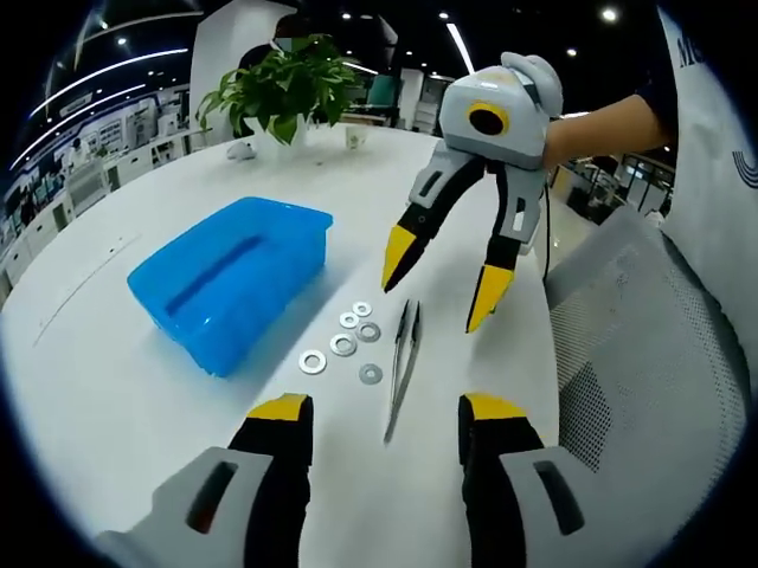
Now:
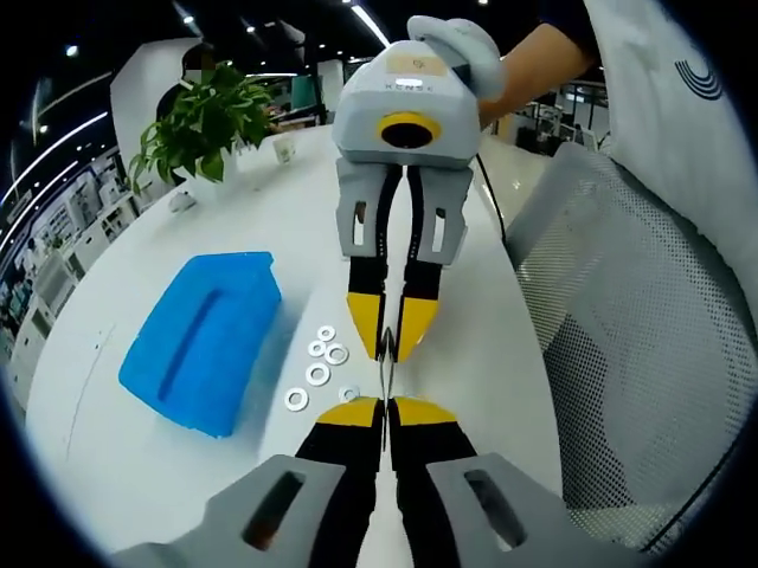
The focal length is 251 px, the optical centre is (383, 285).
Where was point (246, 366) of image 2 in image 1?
[270, 314]
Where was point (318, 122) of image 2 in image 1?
[387, 124]
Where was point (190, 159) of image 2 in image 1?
[265, 113]
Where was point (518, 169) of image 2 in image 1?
[561, 229]
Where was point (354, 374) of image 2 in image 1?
[380, 355]
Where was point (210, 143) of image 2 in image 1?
[289, 105]
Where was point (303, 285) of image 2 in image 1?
[348, 260]
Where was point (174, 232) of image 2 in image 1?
[224, 177]
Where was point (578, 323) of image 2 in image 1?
[596, 373]
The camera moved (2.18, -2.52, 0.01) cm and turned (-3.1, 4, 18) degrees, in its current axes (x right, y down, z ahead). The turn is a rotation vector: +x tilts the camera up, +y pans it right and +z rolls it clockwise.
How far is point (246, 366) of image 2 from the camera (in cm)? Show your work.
In image 1: (270, 314)
Lens distortion: too large to triangulate
Estimated depth: about 17.6 cm
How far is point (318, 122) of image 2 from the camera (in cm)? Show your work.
In image 1: (387, 124)
Lens distortion: too large to triangulate
Estimated depth: about 149.6 cm
